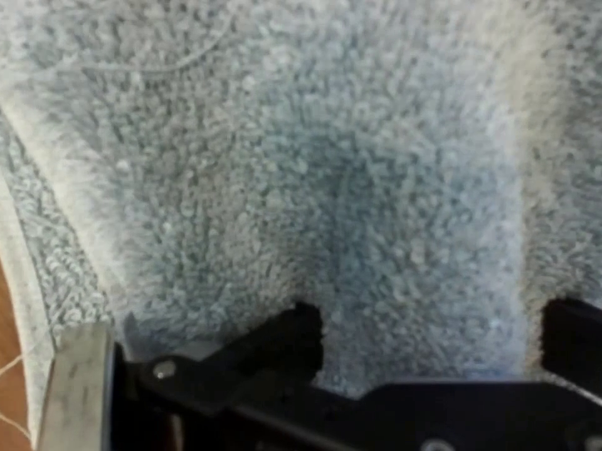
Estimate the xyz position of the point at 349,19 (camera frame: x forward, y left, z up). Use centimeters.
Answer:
(10.1, -1.1, 4.5)

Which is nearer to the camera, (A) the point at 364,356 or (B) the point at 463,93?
(B) the point at 463,93

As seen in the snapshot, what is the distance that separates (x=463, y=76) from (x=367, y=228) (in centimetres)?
4.4

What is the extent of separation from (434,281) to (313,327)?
1.41 inches

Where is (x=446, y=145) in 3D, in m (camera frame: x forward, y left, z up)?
(0.111, -0.036, 0.020)

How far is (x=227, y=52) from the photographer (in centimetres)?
10.5

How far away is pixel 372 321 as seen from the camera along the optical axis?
13.1cm

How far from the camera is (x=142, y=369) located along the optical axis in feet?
0.326

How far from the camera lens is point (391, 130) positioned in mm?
109

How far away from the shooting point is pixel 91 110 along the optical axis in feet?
0.347

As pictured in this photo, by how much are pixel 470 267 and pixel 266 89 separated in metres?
0.071

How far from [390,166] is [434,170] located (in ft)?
0.037

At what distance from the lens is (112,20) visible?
0.327 ft

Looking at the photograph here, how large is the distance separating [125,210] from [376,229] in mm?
62

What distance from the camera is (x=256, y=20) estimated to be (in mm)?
102

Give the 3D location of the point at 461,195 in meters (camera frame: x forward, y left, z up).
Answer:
(0.115, -0.041, 0.008)

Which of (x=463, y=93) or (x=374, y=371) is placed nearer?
(x=463, y=93)

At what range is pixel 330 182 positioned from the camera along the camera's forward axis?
0.117 meters

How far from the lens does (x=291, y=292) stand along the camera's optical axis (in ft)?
0.430

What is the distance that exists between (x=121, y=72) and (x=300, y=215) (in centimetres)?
5.3
